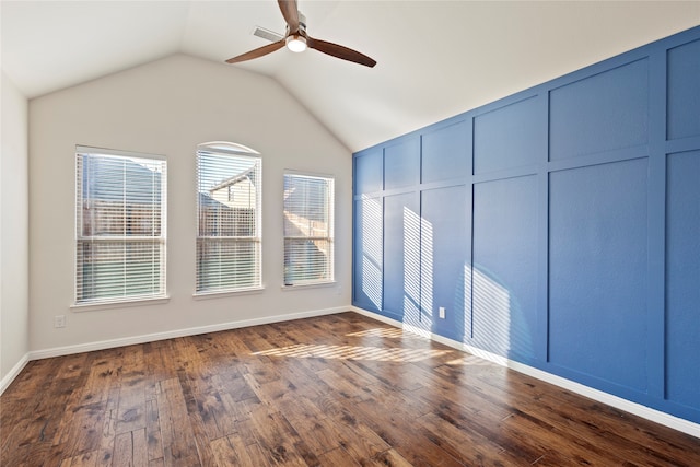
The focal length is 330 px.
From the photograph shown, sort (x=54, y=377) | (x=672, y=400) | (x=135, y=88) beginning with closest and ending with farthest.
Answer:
(x=672, y=400), (x=54, y=377), (x=135, y=88)

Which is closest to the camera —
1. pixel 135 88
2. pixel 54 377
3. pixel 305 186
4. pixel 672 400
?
pixel 672 400

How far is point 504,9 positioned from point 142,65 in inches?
155

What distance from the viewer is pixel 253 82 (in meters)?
4.66

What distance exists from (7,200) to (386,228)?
13.4 feet

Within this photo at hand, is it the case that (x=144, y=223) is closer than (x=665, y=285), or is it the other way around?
(x=665, y=285)

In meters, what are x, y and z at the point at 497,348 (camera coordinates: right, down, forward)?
(1.52, 1.18, 3.38)

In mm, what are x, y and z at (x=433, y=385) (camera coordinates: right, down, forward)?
(735, 1335, 2881)

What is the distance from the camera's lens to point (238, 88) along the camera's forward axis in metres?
4.54

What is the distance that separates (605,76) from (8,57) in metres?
4.78

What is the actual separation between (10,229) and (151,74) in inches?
88.4

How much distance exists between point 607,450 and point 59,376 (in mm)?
4371

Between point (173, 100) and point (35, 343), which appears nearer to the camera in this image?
point (35, 343)

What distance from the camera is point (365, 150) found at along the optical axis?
209 inches

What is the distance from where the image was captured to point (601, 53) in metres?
2.60

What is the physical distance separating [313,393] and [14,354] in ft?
9.21

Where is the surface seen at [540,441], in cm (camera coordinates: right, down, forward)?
(123, 133, 211)

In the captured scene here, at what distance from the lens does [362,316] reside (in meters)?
5.27

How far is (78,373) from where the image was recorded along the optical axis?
3.10m

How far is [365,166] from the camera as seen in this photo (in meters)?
5.34

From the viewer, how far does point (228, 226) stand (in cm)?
455

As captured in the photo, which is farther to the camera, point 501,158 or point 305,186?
point 305,186

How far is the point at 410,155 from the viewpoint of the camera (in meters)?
4.50
